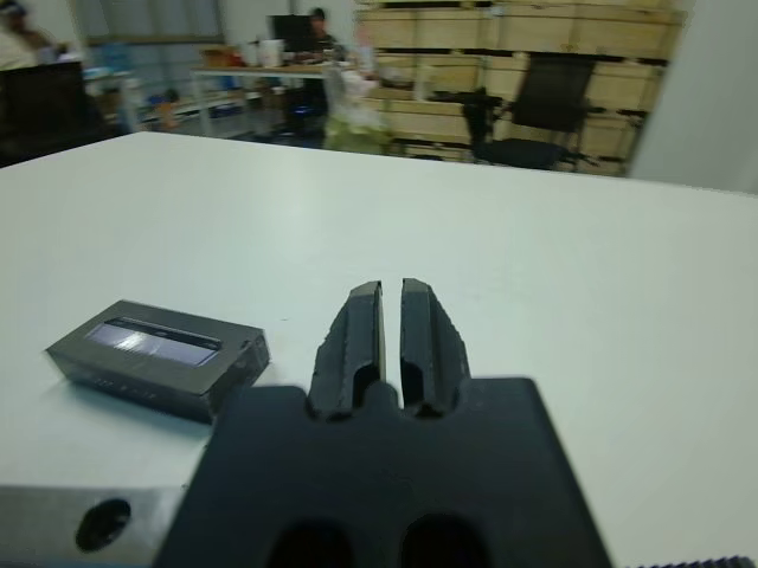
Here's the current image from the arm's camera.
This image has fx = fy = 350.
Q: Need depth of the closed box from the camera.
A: Around 7.5 inches.
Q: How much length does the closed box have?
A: 4.6 inches.
